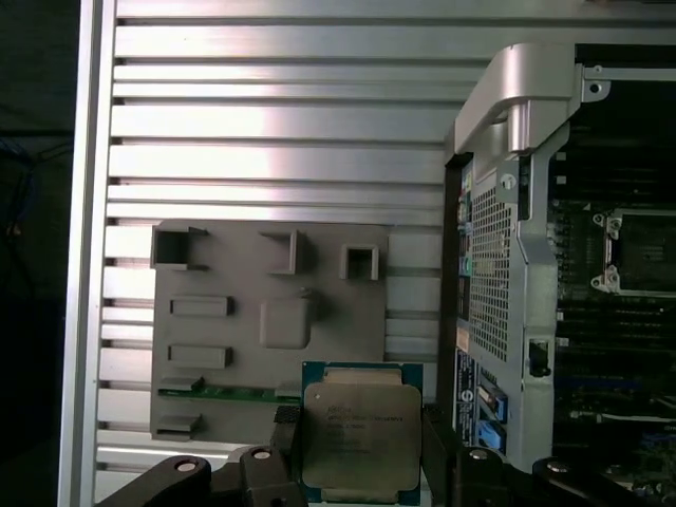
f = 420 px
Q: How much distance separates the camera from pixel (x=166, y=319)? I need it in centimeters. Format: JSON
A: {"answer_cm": 39.8}
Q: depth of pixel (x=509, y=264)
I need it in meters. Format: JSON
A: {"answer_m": 0.246}
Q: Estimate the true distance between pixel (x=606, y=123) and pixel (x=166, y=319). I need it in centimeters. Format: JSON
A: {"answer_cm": 40.4}
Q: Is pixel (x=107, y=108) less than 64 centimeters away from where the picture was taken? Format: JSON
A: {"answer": true}
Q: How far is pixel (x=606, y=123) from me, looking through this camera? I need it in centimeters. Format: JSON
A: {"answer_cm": 30.3}
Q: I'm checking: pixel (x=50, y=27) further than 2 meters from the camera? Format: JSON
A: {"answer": false}
